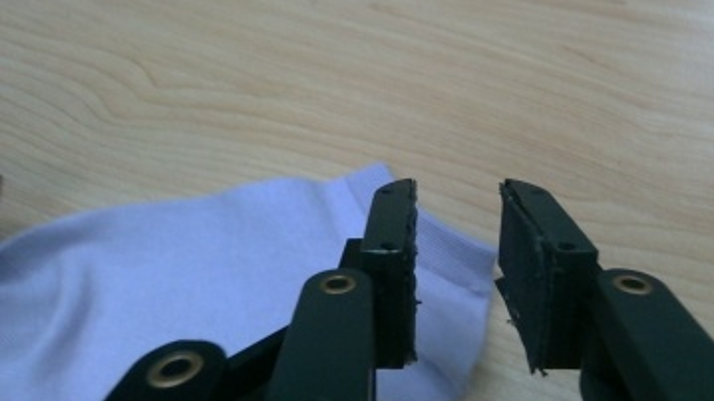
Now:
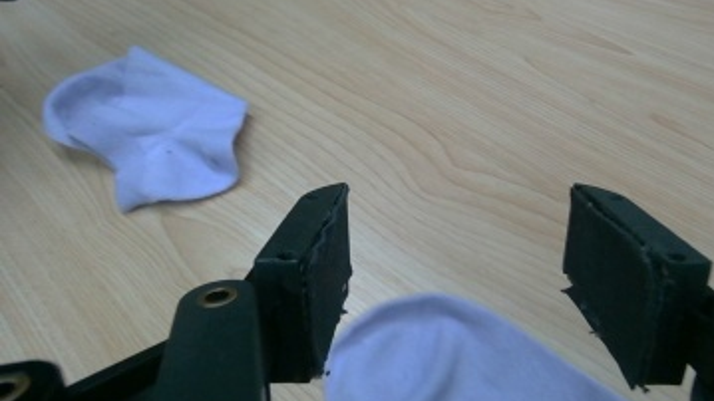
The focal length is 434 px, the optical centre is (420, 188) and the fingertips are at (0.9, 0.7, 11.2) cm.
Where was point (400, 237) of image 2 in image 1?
[79, 165]
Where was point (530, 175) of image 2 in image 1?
[236, 80]
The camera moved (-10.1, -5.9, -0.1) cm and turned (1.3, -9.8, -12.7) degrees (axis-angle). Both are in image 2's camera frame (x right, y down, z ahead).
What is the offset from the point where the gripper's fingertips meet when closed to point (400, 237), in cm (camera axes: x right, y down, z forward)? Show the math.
Same point in image 1: (79, 165)
Lens distortion: small
Without the rotation = (79, 165) rotated by (-1.3, 9.8, 12.7) degrees = (196, 118)
Parallax in x = 196 − 400 = -204 px
Pixels from centre = 196 − 420 = -224 px
Depth = (focal length × move right − pixels from centre × move ahead) ÷ parallax = (434 × (-10.1) − (-224) × (-0.1)) ÷ (-204) = (-4383.4 − 22.4) ÷ (-204) = -4405.8 ÷ (-204) = 21.6 cm
Right of the camera = (x − centre x) × depth ÷ focal length = (400 − 420) × 21.6 ÷ 434 = -1.0 cm
Down from the camera = (y − centre y) × depth ÷ focal length = (237 − 188) × 21.6 ÷ 434 = 2.4 cm
Offset = (right, down, depth) − fingertips = (-1.0, 2.4, 21.6) − (0.9, 0.7, 11.2) = (-1.9, 1.7, 10.4) cm
Would the fingertips close on that exact spot? no
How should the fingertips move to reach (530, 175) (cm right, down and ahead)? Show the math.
Same point in image 1: (236, 80)
Lens distortion: small
Without the rotation = (236, 80) rotated by (-1.3, 9.8, 12.7) degrees = (344, 68)
Parallax in x = 344 − 530 = -186 px
Pixels from centre = 344 − 420 = -76 px
Depth = (focal length × move right − pixels from centre × move ahead) ÷ parallax = (434 × (-10.1) − (-76) × (-0.1)) ÷ (-186) = (-4383.4 − 7.6) ÷ (-186) = -4391 ÷ (-186) = 23.6 cm
Right of the camera = (x − centre x) × depth ÷ focal length = (530 − 420) × 23.6 ÷ 434 = 6.0 cm
Down from the camera = (y − centre y) × depth ÷ focal length = (175 − 188) × 23.6 ÷ 434 = -0.7 cm
Offset = (right, down, depth) − fingertips = (6.0, -0.7, 23.6) − (0.9, 0.7, 11.2) = (5.1, -1.4, 12.4) cm
Would the fingertips close on that exact spot? no
